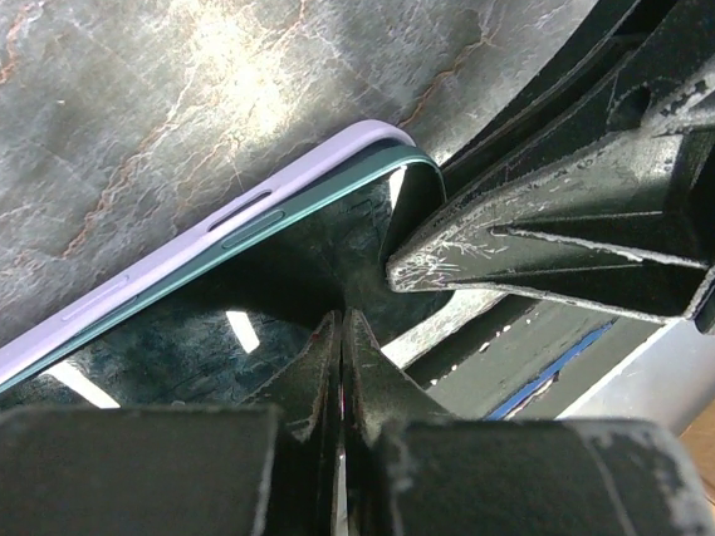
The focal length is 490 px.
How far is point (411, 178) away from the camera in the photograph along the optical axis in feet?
0.431

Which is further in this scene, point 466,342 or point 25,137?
point 466,342

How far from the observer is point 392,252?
14.8 centimetres

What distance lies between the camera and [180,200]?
12.6 cm

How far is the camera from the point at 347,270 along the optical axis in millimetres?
145

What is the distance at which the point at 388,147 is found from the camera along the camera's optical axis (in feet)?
0.431

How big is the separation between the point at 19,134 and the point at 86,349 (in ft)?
0.170

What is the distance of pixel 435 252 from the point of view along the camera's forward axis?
0.134 m

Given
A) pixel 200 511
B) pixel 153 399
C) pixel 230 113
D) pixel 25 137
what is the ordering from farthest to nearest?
pixel 153 399 > pixel 230 113 > pixel 25 137 > pixel 200 511

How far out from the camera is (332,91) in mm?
133

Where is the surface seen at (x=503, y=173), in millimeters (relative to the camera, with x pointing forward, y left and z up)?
(113, -33, 22)

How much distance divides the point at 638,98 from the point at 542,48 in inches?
3.52

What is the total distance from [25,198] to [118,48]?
0.129ft

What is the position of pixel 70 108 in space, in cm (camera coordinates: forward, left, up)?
(10.3, 6.1, 3.4)

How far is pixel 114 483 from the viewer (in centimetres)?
3.2

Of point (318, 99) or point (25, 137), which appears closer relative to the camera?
point (25, 137)

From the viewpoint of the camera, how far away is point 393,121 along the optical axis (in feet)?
0.486

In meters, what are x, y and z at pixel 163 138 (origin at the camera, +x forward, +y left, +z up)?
(0.116, 0.046, 0.031)

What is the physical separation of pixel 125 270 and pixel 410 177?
7.8 cm

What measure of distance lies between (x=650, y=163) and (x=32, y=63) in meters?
0.125

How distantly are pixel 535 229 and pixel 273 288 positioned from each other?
0.070m

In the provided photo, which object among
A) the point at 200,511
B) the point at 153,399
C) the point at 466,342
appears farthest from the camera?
the point at 466,342
